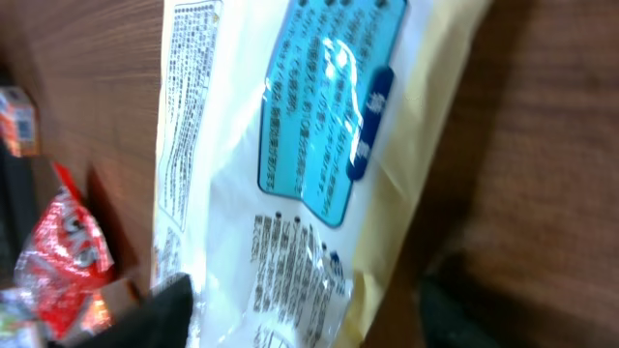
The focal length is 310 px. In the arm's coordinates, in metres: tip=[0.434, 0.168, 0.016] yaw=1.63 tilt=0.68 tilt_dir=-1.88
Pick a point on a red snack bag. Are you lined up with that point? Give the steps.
Red snack bag: pixel (63, 269)
Where the gripper would land if lowered straight down: (351, 255)
Error right in the image: about -0.274 m
Error up in the image: about -0.086 m
Image right, in the arm's axes = (cos(yaw), sin(yaw)) = (cos(1.63), sin(1.63)) = (-0.059, 0.998)
Image up, in the arm's axes = (-sin(yaw), cos(yaw)) = (-0.998, -0.059)
Move = error right * image right + error up * image up = -0.274 * (-0.059, 0.998) + (-0.086) * (-0.998, -0.059) = (0.102, -0.268) m
New position = tip + move = (0.434, 0.168) + (0.102, -0.268) = (0.536, -0.100) m
Length of the move = sqrt(0.102^2 + (-0.268)^2) = 0.287 m
Lined up (within 0.02 m)? 0.287 >= 0.02, so no
